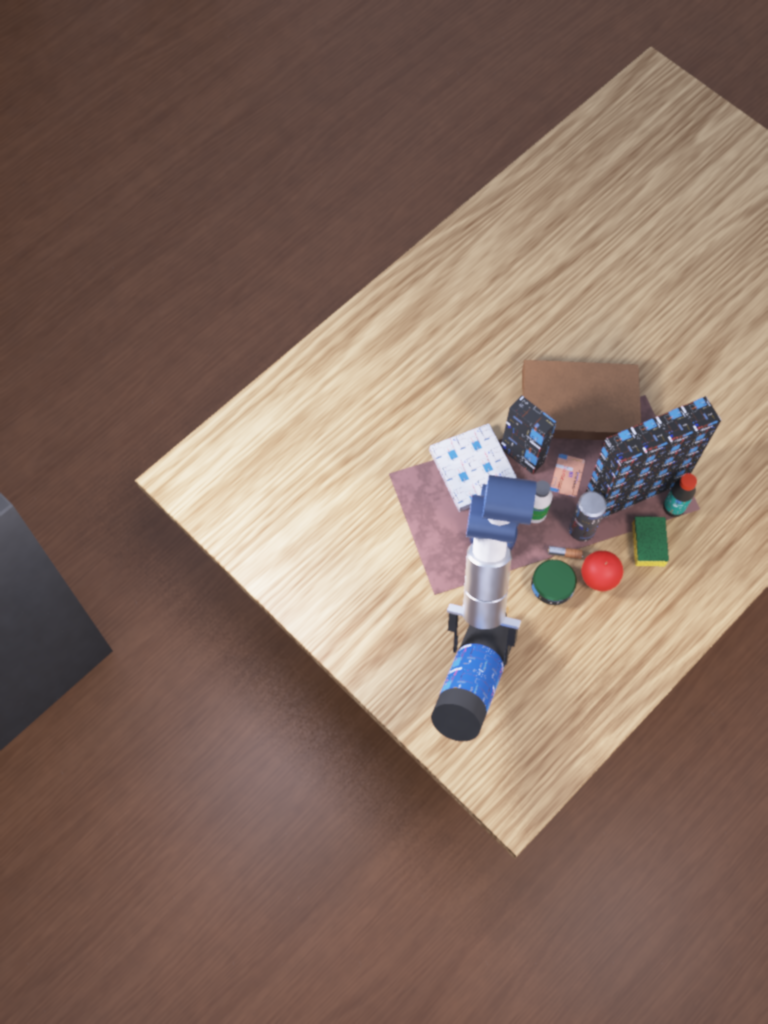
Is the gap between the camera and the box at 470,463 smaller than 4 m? Yes
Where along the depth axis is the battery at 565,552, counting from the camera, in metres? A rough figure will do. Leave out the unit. 2.4
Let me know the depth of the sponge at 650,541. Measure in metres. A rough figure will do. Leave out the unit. 2.4
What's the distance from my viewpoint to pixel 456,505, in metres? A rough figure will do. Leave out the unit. 2.4
